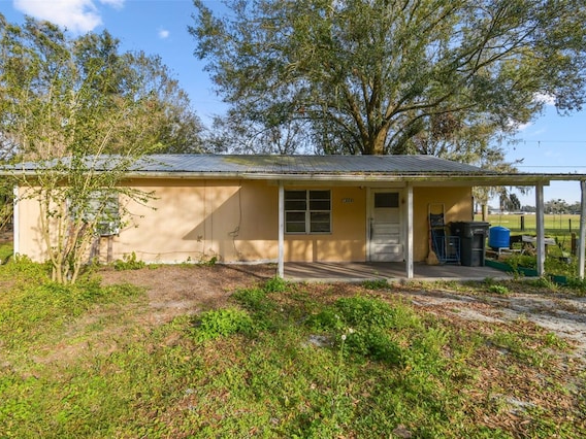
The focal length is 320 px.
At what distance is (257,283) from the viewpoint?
22.0 ft

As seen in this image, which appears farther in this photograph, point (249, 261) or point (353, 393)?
point (249, 261)

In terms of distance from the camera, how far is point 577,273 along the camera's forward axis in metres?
7.20

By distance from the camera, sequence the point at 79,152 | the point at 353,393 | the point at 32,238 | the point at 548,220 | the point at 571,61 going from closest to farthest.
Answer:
the point at 353,393, the point at 79,152, the point at 32,238, the point at 571,61, the point at 548,220

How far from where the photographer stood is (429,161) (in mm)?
10497

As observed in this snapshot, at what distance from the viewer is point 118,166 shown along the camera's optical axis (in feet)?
20.8

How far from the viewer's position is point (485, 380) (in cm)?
305

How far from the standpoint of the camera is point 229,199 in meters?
8.86

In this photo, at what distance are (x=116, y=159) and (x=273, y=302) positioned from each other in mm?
4521

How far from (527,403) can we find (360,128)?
13.4 metres

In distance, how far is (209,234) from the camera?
8.85m

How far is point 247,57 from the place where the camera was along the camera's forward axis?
11319 millimetres

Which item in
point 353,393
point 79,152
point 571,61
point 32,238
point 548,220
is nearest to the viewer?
point 353,393

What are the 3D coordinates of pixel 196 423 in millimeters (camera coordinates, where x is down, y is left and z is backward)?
(1545, 733, -2443)

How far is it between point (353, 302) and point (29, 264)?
25.8ft

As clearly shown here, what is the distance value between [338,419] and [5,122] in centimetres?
792

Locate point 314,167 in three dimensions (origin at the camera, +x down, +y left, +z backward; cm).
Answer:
(-149, -60, -928)

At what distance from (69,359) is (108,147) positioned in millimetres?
5896

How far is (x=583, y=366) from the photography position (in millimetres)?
3394

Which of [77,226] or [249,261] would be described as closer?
[77,226]

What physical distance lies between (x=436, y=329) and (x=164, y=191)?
738 cm

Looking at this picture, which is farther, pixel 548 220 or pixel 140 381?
pixel 548 220

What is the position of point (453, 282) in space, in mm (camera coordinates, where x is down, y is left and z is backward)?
(1347, -3397, -6924)
